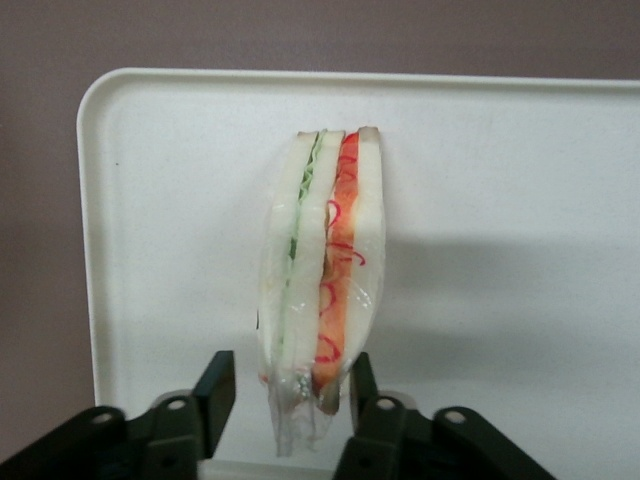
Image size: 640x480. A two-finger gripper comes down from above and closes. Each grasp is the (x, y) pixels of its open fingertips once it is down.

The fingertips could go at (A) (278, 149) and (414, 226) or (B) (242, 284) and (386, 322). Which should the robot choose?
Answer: B

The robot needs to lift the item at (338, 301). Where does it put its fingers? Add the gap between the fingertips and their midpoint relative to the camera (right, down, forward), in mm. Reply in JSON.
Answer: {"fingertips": [[240, 270], [407, 277]], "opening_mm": 72, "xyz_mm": [0, 12, 166]}

